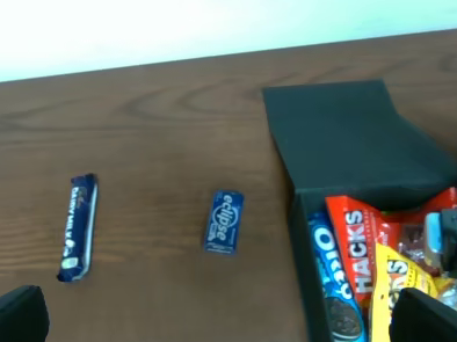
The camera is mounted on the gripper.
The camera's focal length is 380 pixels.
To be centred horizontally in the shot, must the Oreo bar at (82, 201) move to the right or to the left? right
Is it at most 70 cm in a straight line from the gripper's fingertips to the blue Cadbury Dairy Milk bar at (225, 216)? Yes
